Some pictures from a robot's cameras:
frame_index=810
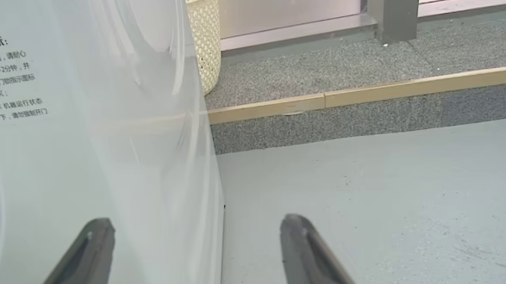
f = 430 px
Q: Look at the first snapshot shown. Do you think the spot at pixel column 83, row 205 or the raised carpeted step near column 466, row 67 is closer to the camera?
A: spot at pixel column 83, row 205
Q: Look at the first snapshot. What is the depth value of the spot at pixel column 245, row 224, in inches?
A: 31.1
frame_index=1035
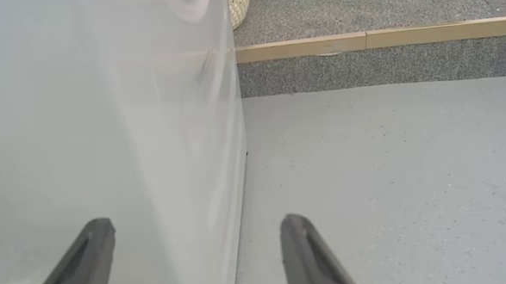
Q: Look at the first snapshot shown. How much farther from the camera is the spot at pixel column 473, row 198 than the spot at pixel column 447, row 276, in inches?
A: 5.5
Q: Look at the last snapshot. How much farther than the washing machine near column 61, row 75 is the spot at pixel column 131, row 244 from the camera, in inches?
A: 3.0
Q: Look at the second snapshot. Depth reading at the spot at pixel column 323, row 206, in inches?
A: 26.1
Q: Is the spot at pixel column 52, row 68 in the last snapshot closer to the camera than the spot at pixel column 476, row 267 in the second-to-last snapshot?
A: yes
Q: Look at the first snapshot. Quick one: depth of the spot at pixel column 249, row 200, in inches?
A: 33.7
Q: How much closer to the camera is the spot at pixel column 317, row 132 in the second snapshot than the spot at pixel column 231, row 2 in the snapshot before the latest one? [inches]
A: 16.1
